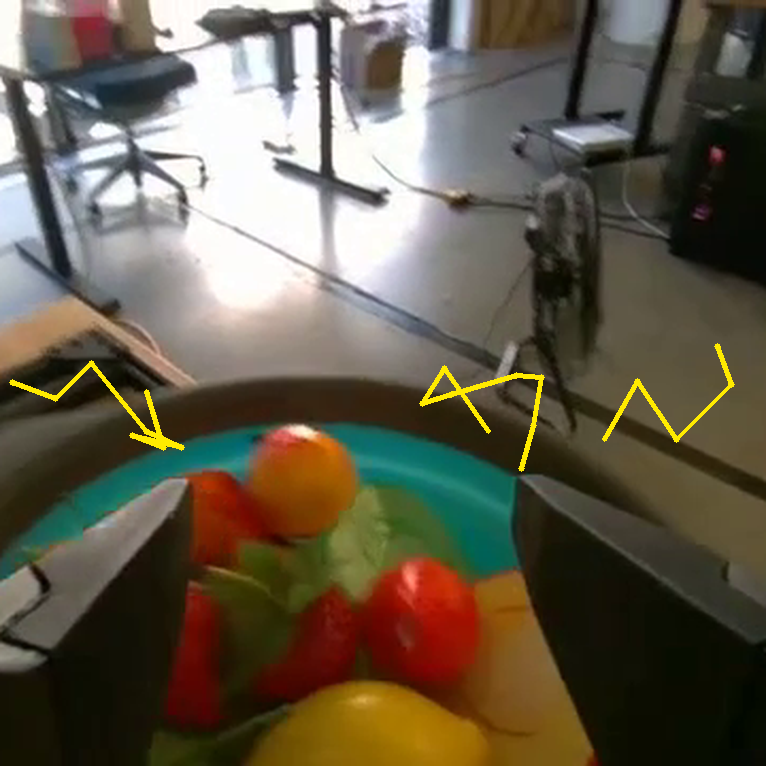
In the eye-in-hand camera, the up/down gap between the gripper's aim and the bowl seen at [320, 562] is 5 centimetres down.
